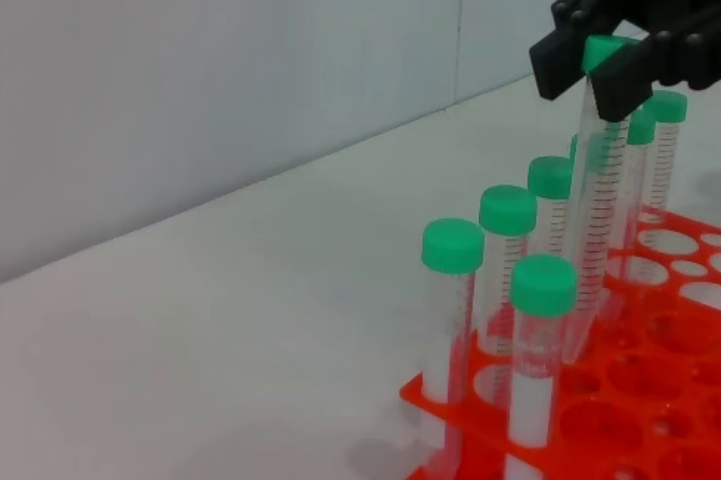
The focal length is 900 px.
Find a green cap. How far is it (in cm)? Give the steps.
Location: (544, 278)
Opposite edges: (511, 285), (576, 285)
Size in the image = 576 - 511 = 65 px
Actual size ~ 2.0 cm
Distance from the camera = focal length * actual size / size in the image = 900 * 2.0 / 65 = 27.7 cm
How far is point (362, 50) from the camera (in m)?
0.645
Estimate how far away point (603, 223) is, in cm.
34.3
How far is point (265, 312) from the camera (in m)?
0.464
